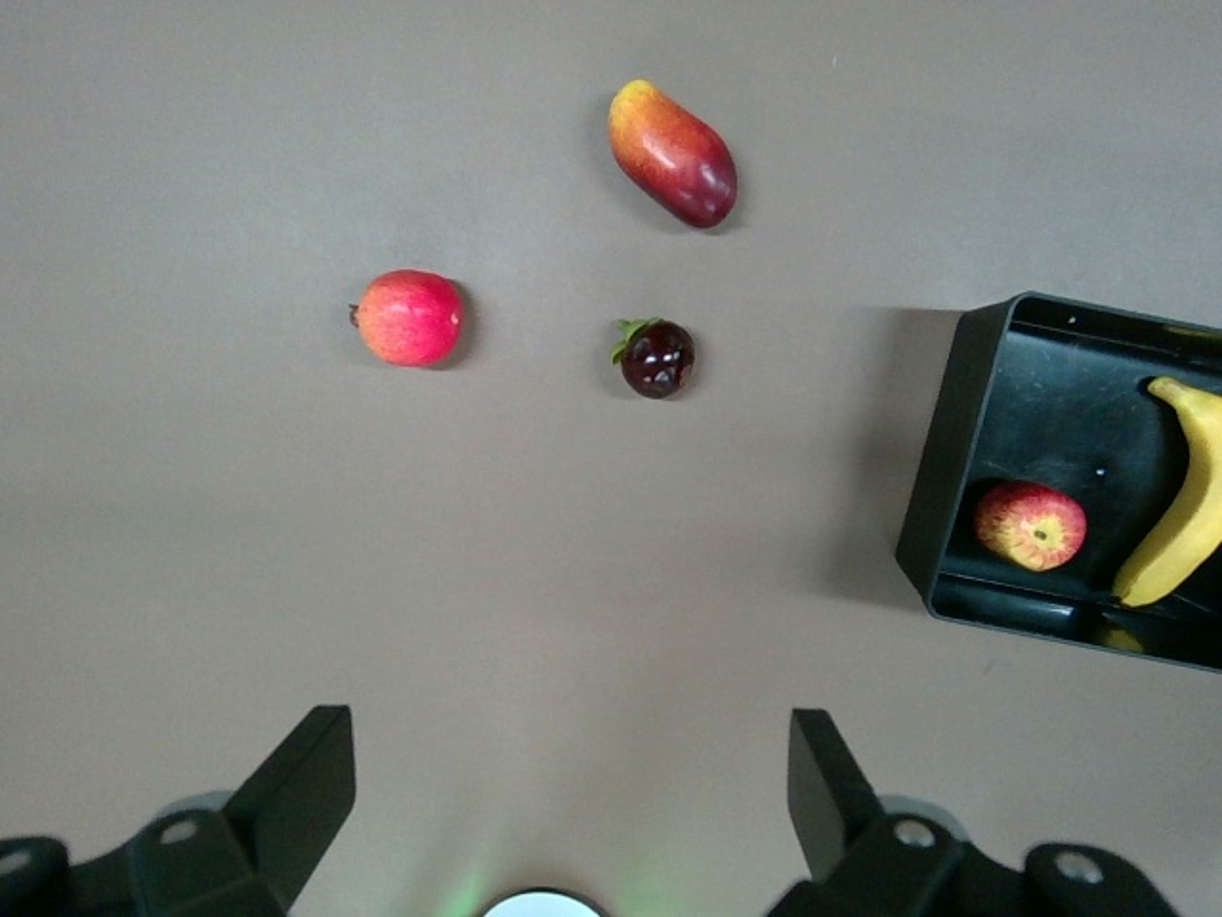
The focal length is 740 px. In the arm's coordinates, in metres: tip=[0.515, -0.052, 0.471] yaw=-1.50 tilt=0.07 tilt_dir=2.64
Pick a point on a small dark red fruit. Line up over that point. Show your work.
Small dark red fruit: at (655, 354)
Where the gripper would land: (626, 457)
Offset right in the image ≈ 0.025 m
Offset up in the image ≈ 0.086 m
Image right, in the arm's axes = (cos(yaw), sin(yaw)) = (cos(-1.50), sin(-1.50)) = (0.071, -0.997)
Image up, in the arm's axes = (-sin(yaw), cos(yaw)) = (0.997, 0.071)
Move = offset right · image right + offset up · image up = 0.025 · (0.071, -0.997) + 0.086 · (0.997, 0.071) = (0.088, -0.019) m
Goal = tip + move = (0.515, -0.052) + (0.088, -0.019) = (0.603, -0.071) m
Distance to move = √(0.088² + (-0.019)²) = 0.090 m
Lined up to begin with (within 0.02 m)? 0.090 ≥ 0.02, so no
